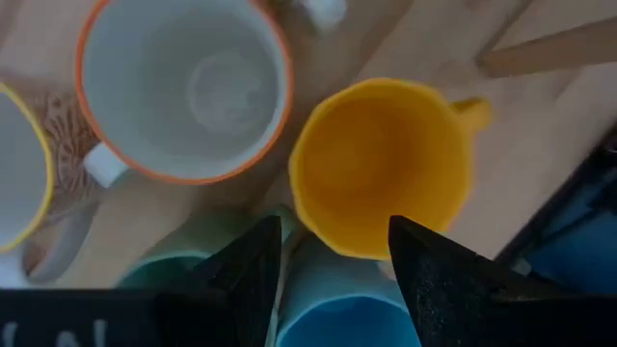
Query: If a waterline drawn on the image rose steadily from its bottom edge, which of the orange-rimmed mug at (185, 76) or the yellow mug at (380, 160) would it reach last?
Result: The orange-rimmed mug
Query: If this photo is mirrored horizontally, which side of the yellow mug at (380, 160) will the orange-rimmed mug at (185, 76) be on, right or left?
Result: Right
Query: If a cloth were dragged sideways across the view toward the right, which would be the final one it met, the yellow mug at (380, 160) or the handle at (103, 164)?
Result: The yellow mug
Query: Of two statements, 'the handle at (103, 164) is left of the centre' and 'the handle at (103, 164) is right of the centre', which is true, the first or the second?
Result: The first
